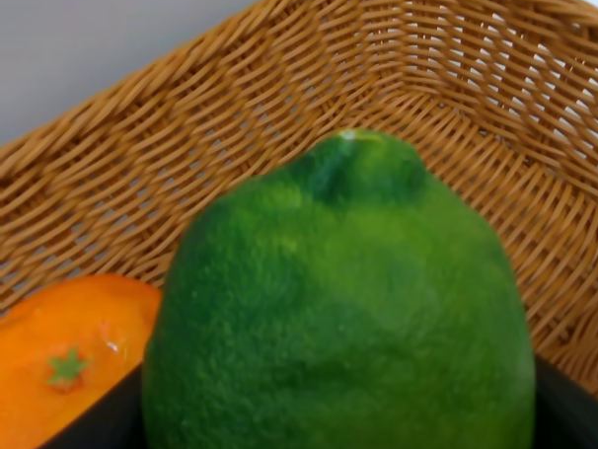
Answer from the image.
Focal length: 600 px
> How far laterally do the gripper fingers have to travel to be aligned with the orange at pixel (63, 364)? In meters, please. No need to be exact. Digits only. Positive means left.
0.06
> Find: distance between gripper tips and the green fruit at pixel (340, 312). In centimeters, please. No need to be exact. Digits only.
6
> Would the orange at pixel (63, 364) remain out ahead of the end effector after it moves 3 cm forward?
Nope
